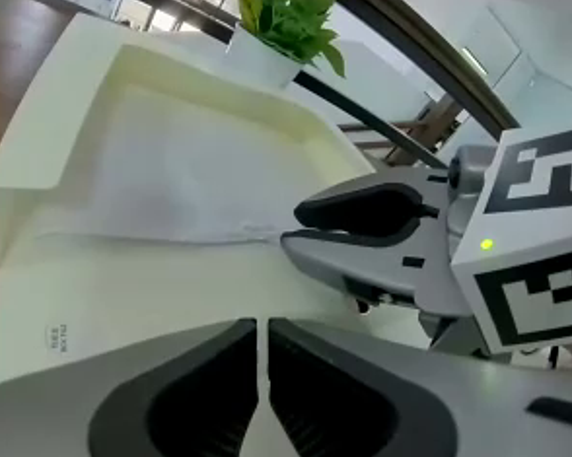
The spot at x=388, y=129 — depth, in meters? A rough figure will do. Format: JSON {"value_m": 0.65}
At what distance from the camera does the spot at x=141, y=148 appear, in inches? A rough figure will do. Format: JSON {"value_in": 8}
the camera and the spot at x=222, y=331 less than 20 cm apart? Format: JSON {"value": true}
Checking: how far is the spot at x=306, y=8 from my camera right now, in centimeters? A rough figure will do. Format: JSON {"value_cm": 28}
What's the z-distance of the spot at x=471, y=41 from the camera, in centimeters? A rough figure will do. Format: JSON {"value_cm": 270}
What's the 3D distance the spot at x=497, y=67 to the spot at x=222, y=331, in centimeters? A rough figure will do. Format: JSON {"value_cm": 437}
